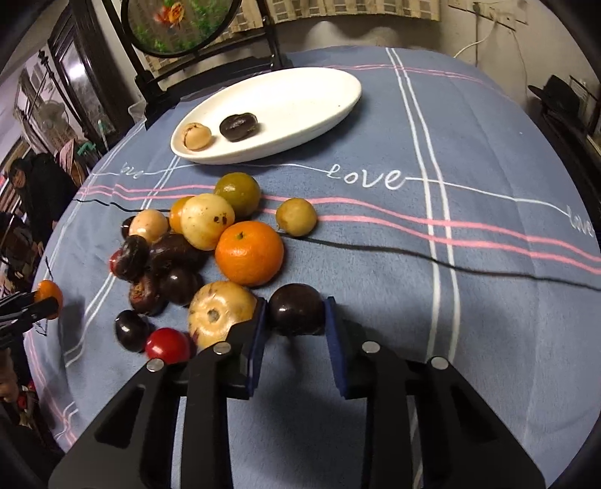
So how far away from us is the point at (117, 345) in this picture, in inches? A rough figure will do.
~6 in
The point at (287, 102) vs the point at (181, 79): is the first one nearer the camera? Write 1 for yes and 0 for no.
1
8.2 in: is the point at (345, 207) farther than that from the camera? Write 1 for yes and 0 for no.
0
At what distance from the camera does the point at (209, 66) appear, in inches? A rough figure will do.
~35 in
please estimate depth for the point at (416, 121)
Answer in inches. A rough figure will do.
~8 in
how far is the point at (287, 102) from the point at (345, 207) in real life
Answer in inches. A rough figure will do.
~8 in
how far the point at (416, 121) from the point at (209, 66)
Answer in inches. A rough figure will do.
~49 in
